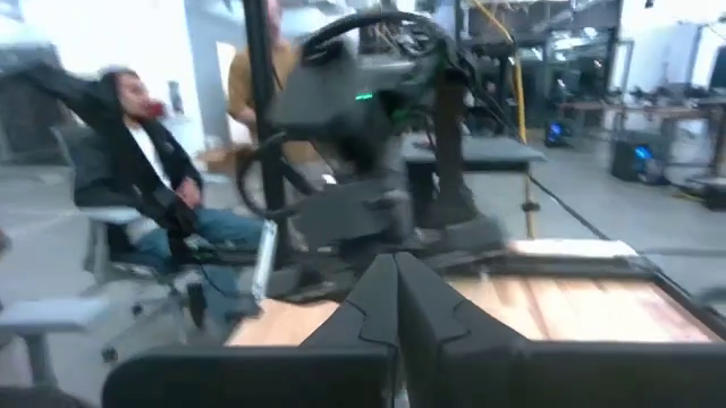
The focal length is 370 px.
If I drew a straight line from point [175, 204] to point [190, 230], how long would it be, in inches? Approximately 2.6 inches.
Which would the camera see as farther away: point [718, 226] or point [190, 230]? Point [718, 226].
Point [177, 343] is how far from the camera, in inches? Approximately 71.5 inches.
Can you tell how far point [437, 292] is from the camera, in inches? Approximately 3.1 inches.
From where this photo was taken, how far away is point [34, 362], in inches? Approximately 30.8 inches.
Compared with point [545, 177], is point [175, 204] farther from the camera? No.
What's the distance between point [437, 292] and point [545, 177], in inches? Approximately 203.7 inches.
